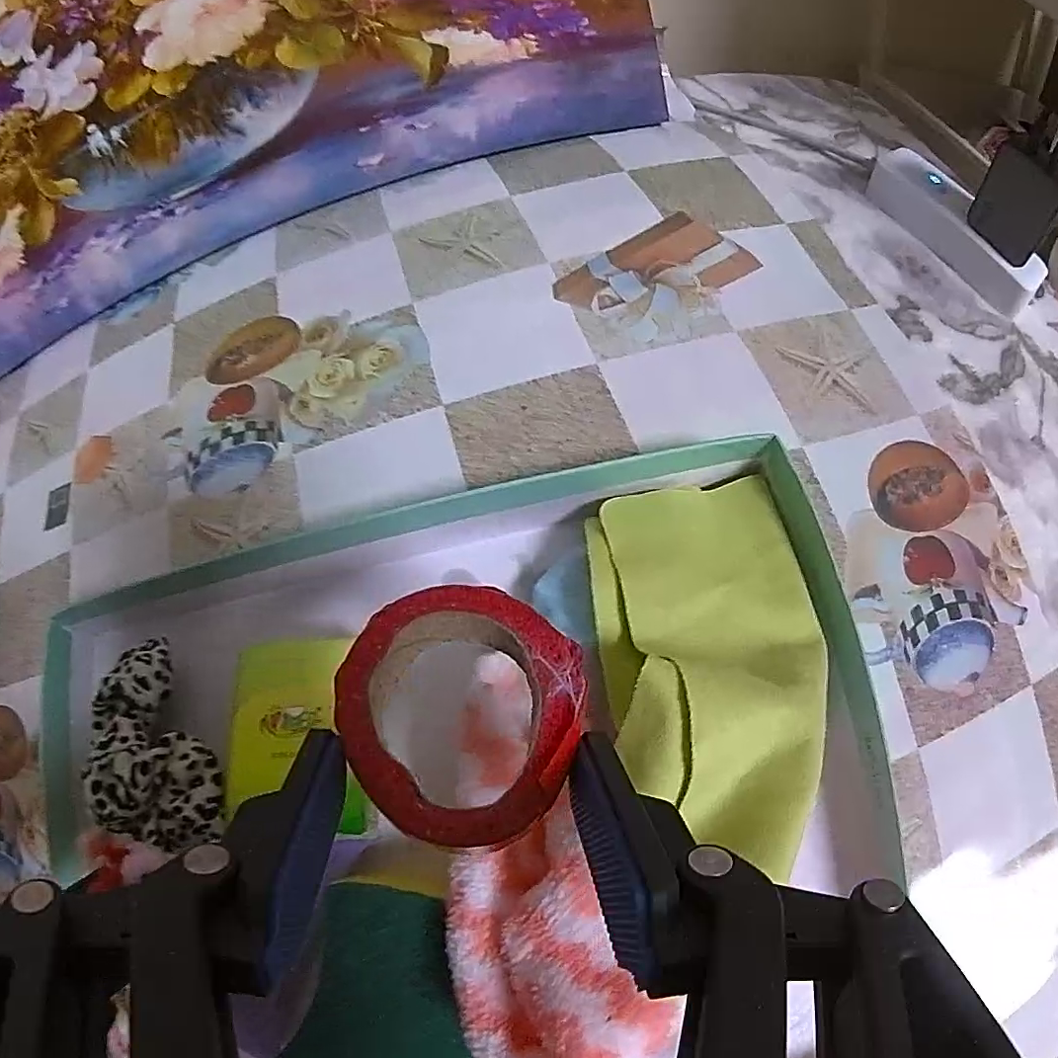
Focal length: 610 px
Question: What's the distance from my viewpoint to the red tape roll?
Answer: About 5.0 inches

Question: Grasp planning: width of the red tape roll?
Answer: About 2.0 inches

